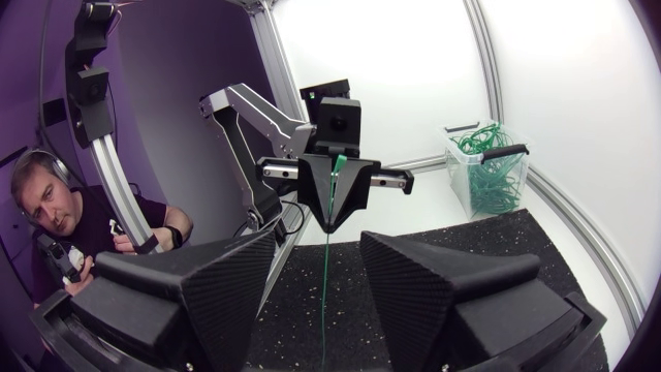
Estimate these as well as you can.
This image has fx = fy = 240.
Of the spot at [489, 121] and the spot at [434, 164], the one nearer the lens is the spot at [489, 121].
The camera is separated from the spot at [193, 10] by one hundred fifty centimetres.
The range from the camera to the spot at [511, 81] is fifty centimetres.
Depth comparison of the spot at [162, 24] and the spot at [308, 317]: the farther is the spot at [162, 24].
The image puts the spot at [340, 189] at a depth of eighteen centimetres.
